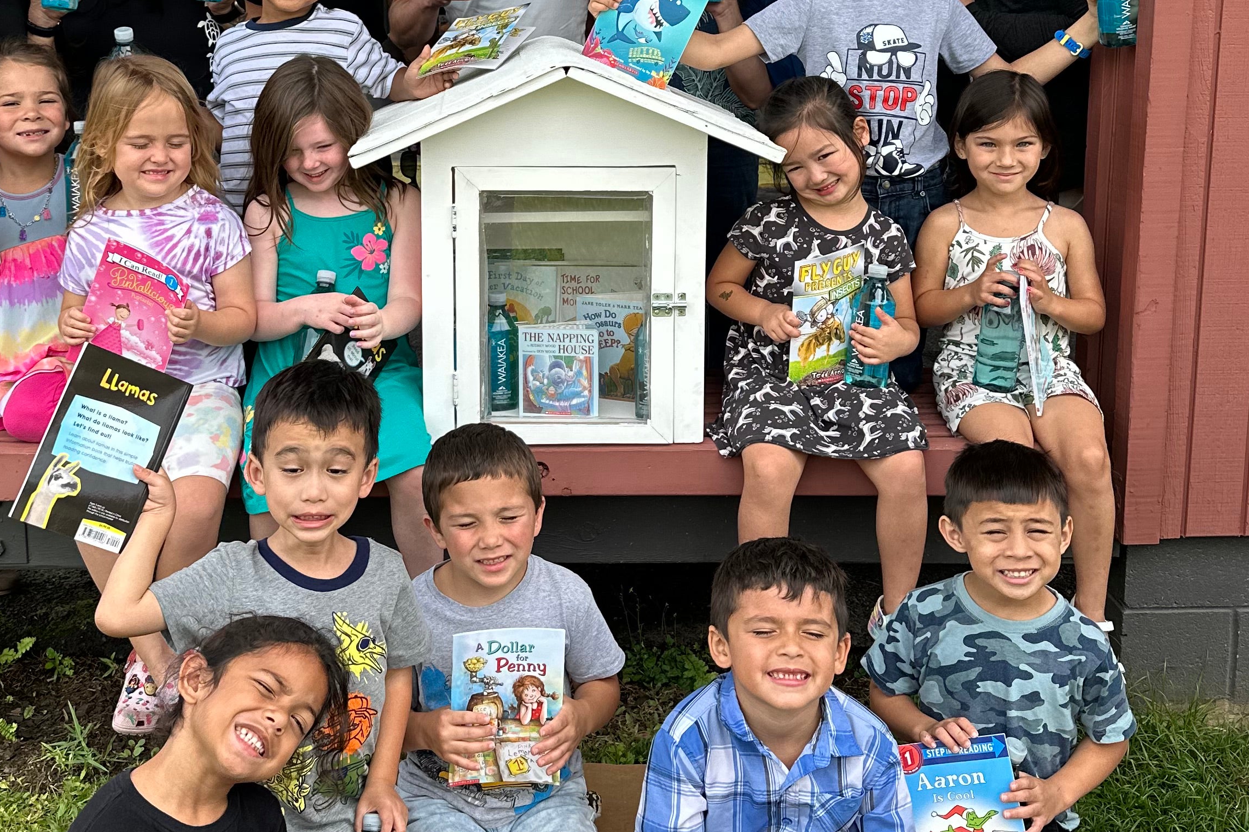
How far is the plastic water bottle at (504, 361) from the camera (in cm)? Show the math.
Edges: (502, 298), (502, 411)
Real size ≈ 23.0 cm
Apparent size = 411 - 298 = 113 px
Focal length ≈ 1520 px
Depth = focal length · real size / apparent size = 1520 · 23.0 / 113 = 309.4 cm
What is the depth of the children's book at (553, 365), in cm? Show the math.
Edges: (558, 323), (558, 418)
Real size ≈ 19.2 cm
Apparent size = 418 - 323 = 95 px
Depth = focal length · real size / apparent size = 1520 · 19.2 / 95 = 307.2 cm
